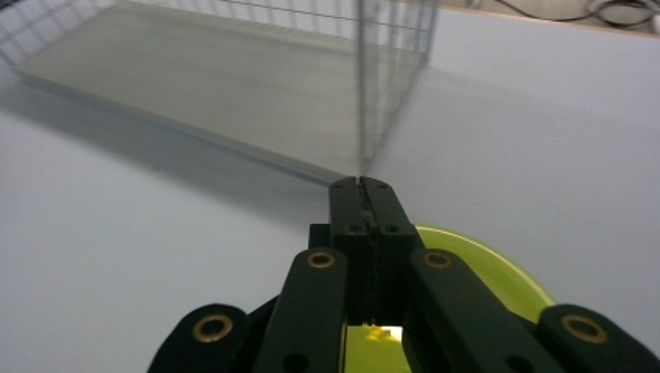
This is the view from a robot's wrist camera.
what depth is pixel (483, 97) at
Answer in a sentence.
Pixel (483, 97) sits 28.1cm from the camera.

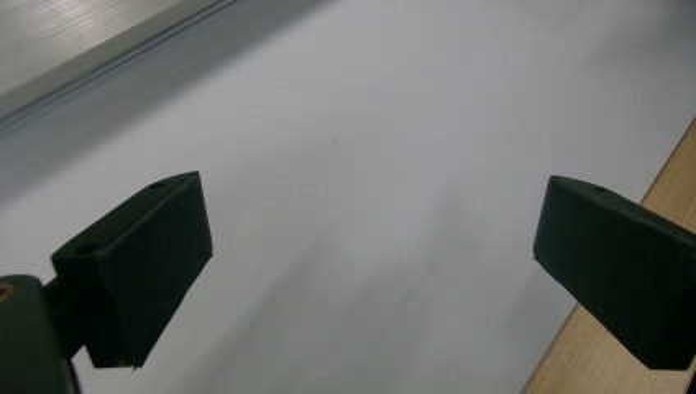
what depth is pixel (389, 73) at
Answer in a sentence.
Pixel (389, 73) sits 19.1cm from the camera.

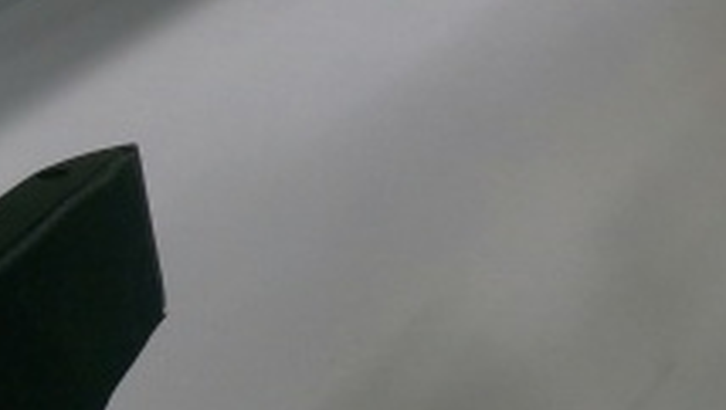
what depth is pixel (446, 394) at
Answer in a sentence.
Pixel (446, 394) sits 13.9cm from the camera.

